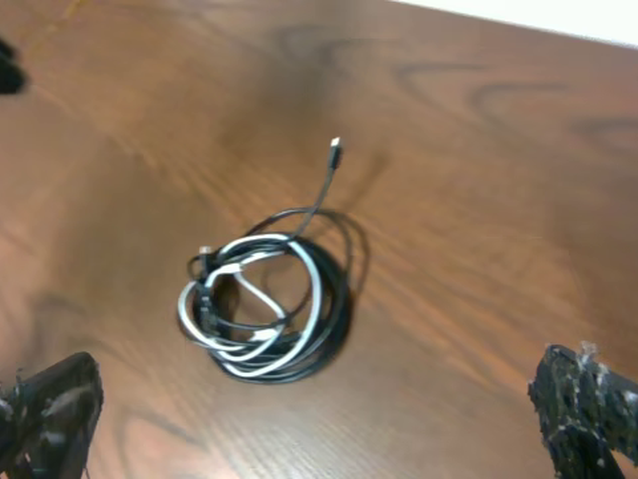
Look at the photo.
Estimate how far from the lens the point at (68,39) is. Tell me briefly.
Close to 78.1 centimetres.
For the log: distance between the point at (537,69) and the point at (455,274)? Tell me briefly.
Best guess: 23.4 centimetres.
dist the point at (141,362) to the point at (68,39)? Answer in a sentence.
The distance is about 66.9 centimetres.
